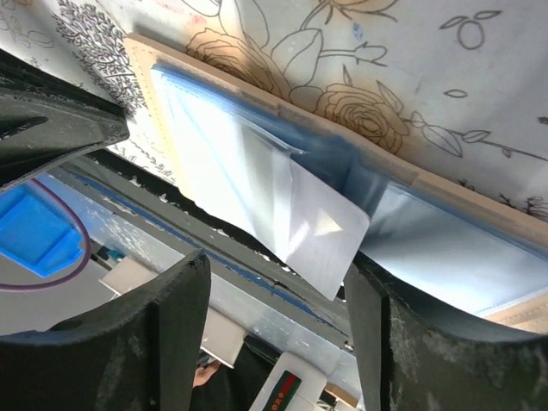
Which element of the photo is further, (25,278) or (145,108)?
(25,278)

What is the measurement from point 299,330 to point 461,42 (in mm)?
339

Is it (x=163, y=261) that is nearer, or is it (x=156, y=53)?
(x=156, y=53)

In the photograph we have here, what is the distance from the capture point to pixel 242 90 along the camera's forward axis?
0.359 ft

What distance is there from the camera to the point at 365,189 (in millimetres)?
110

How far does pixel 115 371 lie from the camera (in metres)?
0.064

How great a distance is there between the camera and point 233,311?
1.687 feet

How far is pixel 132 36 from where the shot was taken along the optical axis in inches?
4.83

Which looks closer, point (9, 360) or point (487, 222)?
point (9, 360)

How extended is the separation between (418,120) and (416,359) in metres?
0.055

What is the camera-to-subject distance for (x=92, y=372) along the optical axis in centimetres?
5.7

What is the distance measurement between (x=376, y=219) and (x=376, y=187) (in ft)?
0.049

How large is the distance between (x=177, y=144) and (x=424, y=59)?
104 mm

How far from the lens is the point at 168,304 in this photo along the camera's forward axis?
0.309 feet

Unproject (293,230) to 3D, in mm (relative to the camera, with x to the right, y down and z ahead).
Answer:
(7, 10, 142)

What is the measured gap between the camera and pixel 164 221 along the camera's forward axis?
0.312 m

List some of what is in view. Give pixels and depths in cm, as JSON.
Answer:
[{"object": "card holder", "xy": [461, 257], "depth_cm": 11.1}, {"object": "pale credit card", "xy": [314, 223], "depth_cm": 12.8}]

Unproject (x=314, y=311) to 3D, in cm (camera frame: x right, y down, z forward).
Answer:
(3.0, 8.0, 27.9)
